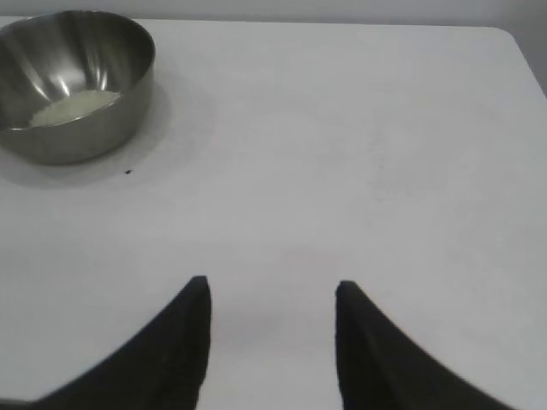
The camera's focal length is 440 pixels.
How far is point (296,43) from me, looking through this camera?
[A] 45.9 inches
[B] 5.3 inches
[C] 10.8 inches
[D] 22.3 inches
[D] 22.3 inches
Pick the farther one: point (268,275) or point (314,156).
[A] point (314,156)
[B] point (268,275)
[A] point (314,156)
Which of these is closer to the viewer: point (348,63) or point (234,213)?
[A] point (348,63)
[B] point (234,213)
[B] point (234,213)
